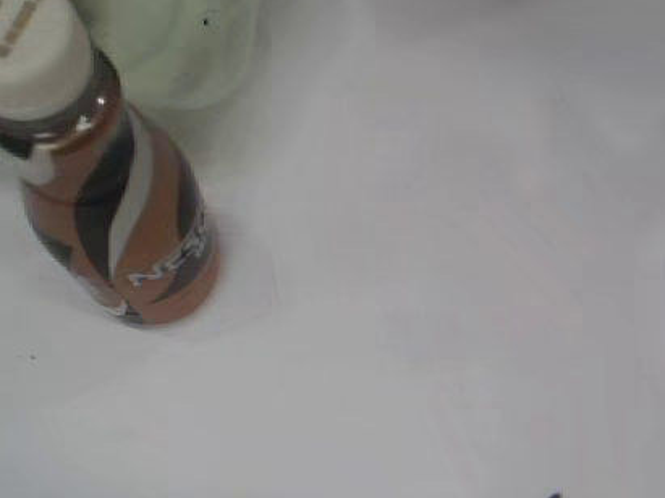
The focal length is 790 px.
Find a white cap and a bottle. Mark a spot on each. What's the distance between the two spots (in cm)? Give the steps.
White cap: at (16, 50), depth: about 18.5 cm
Bottle: at (110, 193), depth: about 23.8 cm
Difference across the image: about 2.2 cm
Depth difference = 23.8 - 18.5 = 5.3 cm
Straight-line distance = sqrt(difference across the image^2 + depth difference^2) = sqrt(2.2^2 + 5.3^2) = 5.7 cm
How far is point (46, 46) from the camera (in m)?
0.187
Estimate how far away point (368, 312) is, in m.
0.349
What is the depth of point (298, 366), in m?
0.341
